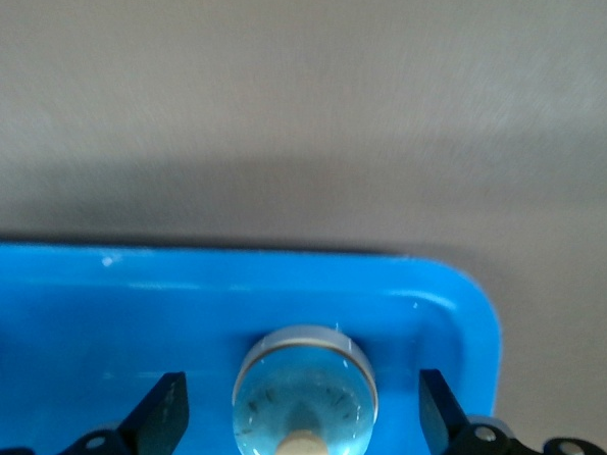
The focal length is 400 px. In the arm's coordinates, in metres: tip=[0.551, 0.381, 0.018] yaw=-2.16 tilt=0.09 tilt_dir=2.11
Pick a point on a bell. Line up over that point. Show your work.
Bell: pixel (304, 399)
Where the gripper would land: (302, 377)
Offset right in the picture ≈ 0.003 m
Offset up in the picture ≈ 0.003 m
Picture right, in the arm's axes = (cos(yaw), sin(yaw)) = (cos(-2.16), sin(-2.16)) = (-0.556, -0.831)
Picture up, in the arm's axes = (-sin(yaw), cos(yaw)) = (0.831, -0.556)
Move = offset right × picture right + offset up × picture up = 0.003 × (-0.556, -0.831) + 0.003 × (0.831, -0.556) = (0.001, -0.004) m
New position = tip + move = (0.551, 0.381) + (0.001, -0.004) = (0.552, 0.377) m
Length of the move = √(0.001² + (-0.004)²) = 0.004 m
Lined up already (within 0.02 m)? 0.004 < 0.02, so yes
